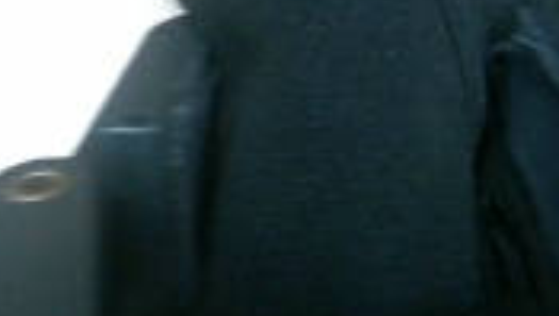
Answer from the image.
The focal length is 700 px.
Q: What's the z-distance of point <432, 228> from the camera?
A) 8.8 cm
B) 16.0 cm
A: A
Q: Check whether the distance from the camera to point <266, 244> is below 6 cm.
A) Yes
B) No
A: B
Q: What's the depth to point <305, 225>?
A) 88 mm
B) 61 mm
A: A
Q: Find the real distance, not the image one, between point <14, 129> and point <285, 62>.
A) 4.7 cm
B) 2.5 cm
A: A
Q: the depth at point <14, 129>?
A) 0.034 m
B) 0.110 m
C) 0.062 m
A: B
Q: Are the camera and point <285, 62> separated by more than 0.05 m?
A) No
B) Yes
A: B
